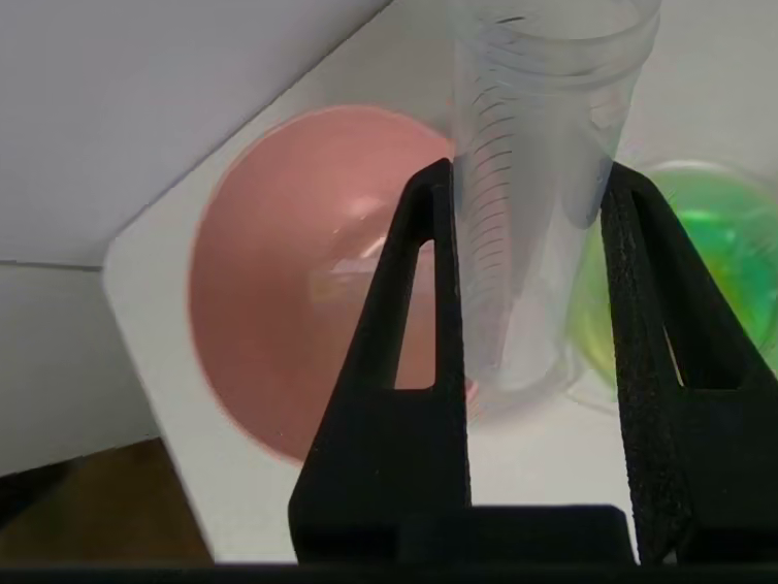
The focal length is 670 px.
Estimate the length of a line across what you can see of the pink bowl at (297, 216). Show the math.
True span ≈ 14.3 cm
Edges: (221, 404), (364, 106)
Span in pixels = √((364 − 221)² + (404 − 106)²) = 331 px
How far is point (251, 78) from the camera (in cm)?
36.5
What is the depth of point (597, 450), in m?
0.31
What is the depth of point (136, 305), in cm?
40.8
